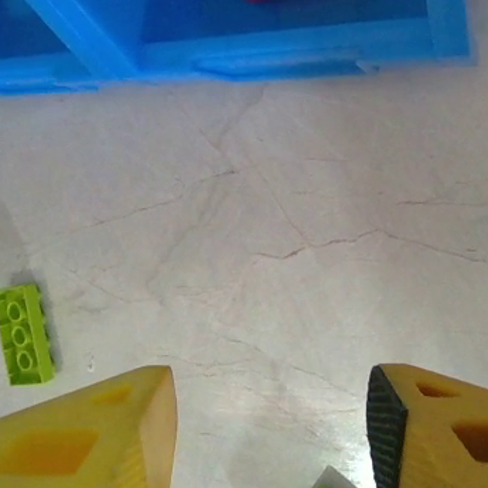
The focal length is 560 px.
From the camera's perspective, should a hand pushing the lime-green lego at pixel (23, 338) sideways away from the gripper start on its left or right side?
Right.
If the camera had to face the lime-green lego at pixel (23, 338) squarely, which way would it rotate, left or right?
Left.
